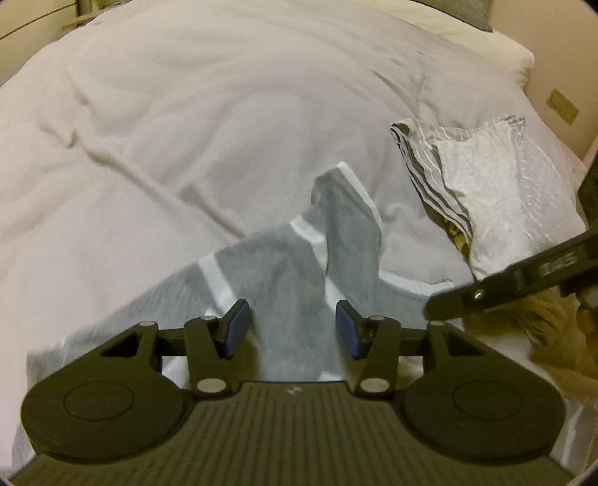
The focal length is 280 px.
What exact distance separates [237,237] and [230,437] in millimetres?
158

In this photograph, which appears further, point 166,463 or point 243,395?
point 243,395

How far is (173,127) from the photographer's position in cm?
21.8

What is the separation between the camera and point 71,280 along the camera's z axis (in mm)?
153

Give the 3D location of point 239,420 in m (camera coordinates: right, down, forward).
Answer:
(-0.013, 0.039, 0.052)

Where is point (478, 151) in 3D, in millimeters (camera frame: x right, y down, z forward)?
(214, -108, 267)

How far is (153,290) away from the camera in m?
0.157

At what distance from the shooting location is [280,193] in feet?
0.691

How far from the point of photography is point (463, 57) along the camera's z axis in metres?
0.482

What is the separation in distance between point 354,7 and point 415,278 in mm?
720

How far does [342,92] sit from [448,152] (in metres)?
0.126

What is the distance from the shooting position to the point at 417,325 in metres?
0.175

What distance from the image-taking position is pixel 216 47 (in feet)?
0.863

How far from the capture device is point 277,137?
8.67 inches

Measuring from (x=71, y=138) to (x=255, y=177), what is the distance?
236mm

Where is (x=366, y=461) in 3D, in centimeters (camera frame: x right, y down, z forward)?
(1.3, 4.2, 4.0)

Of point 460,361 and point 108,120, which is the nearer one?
point 460,361

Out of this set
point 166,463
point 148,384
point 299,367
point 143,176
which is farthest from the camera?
point 143,176

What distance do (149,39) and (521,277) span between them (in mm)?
459

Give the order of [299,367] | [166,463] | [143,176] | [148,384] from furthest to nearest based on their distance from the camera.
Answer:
[143,176], [299,367], [148,384], [166,463]

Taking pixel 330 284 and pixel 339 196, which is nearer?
pixel 330 284

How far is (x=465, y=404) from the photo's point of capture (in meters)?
0.050

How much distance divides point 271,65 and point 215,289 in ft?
0.776
